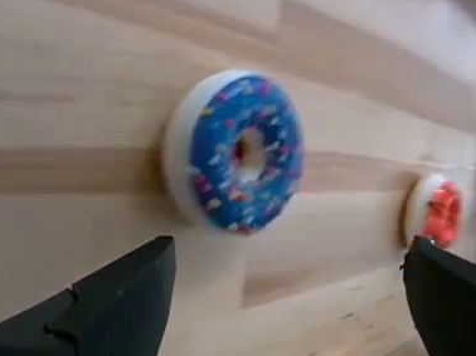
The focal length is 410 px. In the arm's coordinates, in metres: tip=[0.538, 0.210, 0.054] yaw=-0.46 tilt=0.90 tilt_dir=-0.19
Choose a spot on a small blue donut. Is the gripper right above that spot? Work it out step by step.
Small blue donut: at (234, 151)
Where the gripper would land: (206, 238)
Offset right in the picture ≈ -0.004 m
Offset up in the picture ≈ 0.029 m
Picture right, in the arm's axes = (cos(yaw), sin(yaw)) = (cos(-0.46), sin(-0.46)) = (0.896, -0.444)
Picture up, in the arm's axes = (-sin(yaw), cos(yaw)) = (0.444, 0.896)
Move = offset right * picture right + offset up * picture up = -0.004 * (0.896, -0.444) + 0.029 * (0.444, 0.896) = (0.009, 0.028) m
Goal = tip + move = (0.538, 0.210) + (0.009, 0.028) = (0.547, 0.238) m
Length of the move = sqrt(0.009^2 + 0.028^2) = 0.029 m
Lined up (within 0.02 m)? 0.029 >= 0.02, so no
